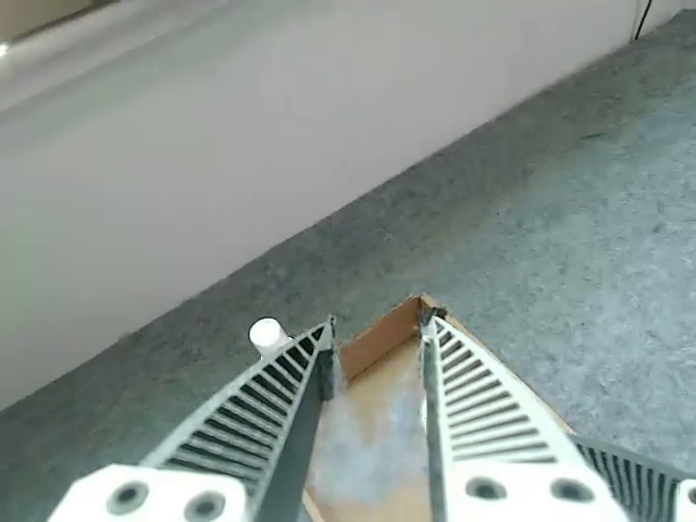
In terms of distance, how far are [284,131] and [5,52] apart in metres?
0.21

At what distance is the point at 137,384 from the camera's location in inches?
17.54

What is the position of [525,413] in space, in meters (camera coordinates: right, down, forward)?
(0.033, 0.029, 0.092)

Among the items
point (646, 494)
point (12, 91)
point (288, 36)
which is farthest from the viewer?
point (288, 36)

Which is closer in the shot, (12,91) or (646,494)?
(646,494)

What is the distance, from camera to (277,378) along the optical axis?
4.38 inches

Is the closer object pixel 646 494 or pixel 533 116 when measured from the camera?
pixel 646 494

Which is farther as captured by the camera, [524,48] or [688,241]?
[524,48]

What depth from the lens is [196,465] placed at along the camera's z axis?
0.277 ft

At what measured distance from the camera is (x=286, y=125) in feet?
1.44

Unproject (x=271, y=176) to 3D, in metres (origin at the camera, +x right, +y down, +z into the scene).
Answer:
(-0.072, -0.079, 0.462)

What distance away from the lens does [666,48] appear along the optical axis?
564 mm

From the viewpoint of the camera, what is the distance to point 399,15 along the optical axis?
426mm

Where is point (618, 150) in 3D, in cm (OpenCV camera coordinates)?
(26.4, -10.7, 48.1)

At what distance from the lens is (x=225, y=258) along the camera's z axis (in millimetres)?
492

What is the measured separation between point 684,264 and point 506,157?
0.20 m

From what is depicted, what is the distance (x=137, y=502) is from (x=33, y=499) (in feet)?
1.39

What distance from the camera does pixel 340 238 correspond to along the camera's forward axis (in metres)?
0.50

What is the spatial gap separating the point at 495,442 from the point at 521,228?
392mm

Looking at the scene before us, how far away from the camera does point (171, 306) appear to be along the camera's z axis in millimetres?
494

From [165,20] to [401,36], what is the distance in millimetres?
211

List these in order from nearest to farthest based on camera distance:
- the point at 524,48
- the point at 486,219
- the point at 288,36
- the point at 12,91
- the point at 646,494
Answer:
1. the point at 646,494
2. the point at 12,91
3. the point at 288,36
4. the point at 486,219
5. the point at 524,48

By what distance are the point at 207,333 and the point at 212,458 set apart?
0.40 metres
